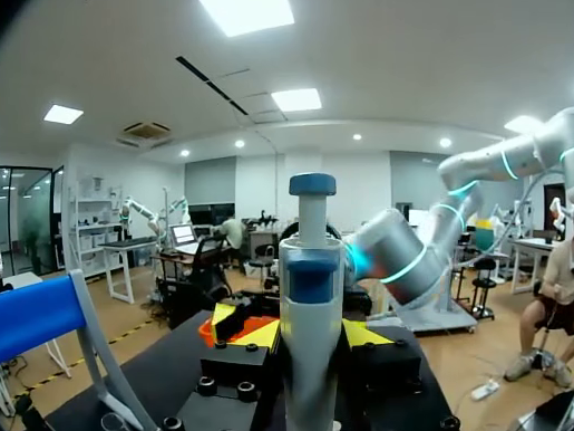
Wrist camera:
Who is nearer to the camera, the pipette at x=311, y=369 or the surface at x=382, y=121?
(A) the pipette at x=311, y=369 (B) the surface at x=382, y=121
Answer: (A) the pipette at x=311, y=369
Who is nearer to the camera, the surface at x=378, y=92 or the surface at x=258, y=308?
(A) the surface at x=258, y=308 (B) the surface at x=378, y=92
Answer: (A) the surface at x=258, y=308
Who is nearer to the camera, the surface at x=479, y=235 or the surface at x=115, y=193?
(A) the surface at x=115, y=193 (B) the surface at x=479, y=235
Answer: (B) the surface at x=479, y=235
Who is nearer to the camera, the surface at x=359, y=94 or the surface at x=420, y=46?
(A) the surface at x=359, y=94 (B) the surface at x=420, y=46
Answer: (B) the surface at x=420, y=46
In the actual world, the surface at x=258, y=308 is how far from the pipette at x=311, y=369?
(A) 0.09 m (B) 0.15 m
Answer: (B) 0.15 m
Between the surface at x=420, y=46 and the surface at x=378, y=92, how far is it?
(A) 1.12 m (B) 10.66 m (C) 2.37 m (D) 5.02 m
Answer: (A) 1.12 m
